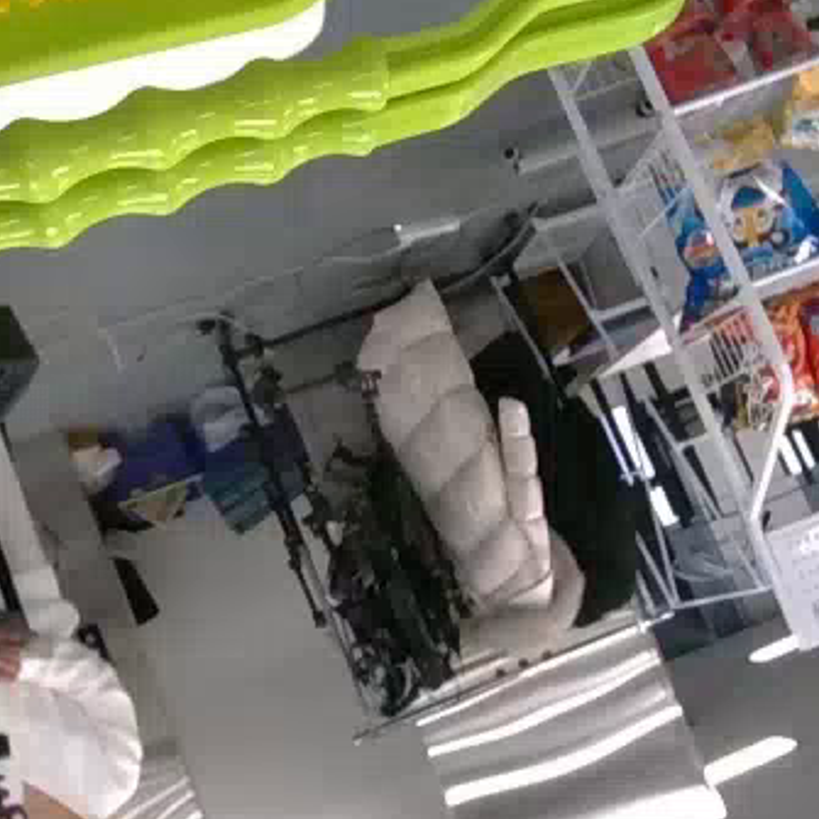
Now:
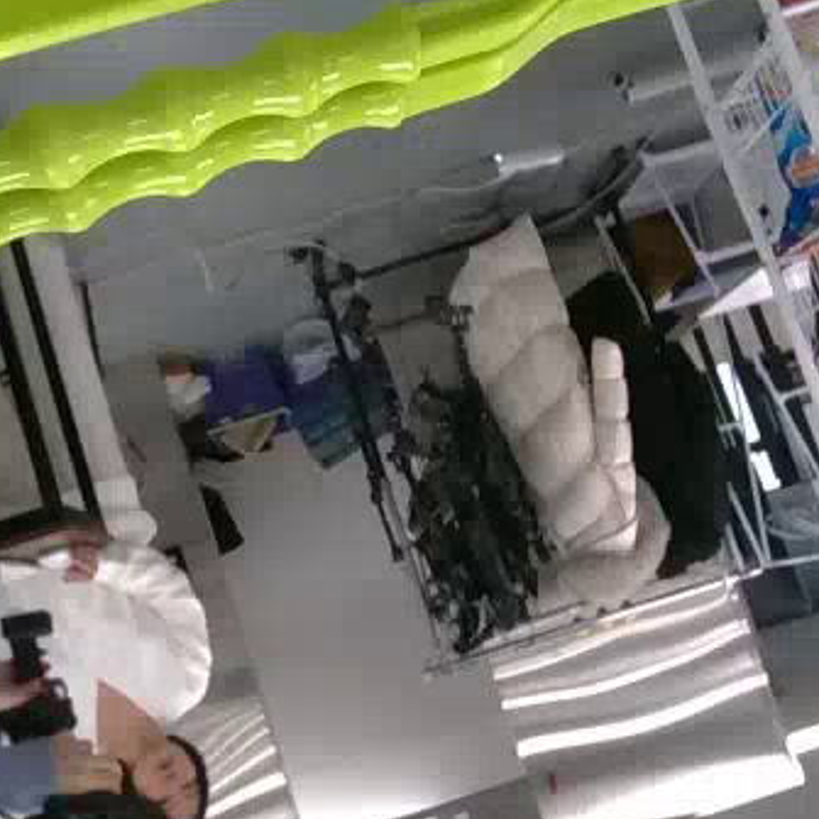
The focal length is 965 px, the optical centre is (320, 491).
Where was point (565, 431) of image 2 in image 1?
[478, 489]
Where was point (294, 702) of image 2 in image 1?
[222, 774]
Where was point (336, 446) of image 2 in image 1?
[249, 510]
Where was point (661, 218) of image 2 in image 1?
[553, 278]
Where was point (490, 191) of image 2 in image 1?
[391, 259]
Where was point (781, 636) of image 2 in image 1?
[687, 665]
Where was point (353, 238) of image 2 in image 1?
[257, 309]
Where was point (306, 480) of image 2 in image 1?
[221, 546]
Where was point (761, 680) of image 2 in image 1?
[675, 712]
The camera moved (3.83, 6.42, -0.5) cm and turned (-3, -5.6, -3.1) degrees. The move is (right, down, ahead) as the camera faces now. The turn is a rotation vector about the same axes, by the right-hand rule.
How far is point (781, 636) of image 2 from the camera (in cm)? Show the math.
In image 1: (687, 665)
Lens distortion: small
Corrected for the turn = (687, 665) rotated by (3, 5.6, 3.1) degrees = (787, 642)
Shift in x = 787 − 781 = 6 px, too small to triangulate
Depth by eye ≈ 788.8 cm
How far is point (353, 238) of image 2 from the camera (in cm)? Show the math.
In image 1: (257, 309)
Lens distortion: small
Corrected for the turn = (257, 309) rotated by (3, 5.6, 3.1) degrees = (363, 256)
Shift in y = 256 − 238 = 18 px
Pixels from centre = 256 − 491 = -235 px
Depth = (focal length × move down − pixels from centre × move ahead) ÷ shift = (965 × 6.42 − (-235) × (-0.5)) ÷ 18 = (6195.3 − 117.5) ÷ 18 = 6077.8 ÷ 18 = 337.7 cm
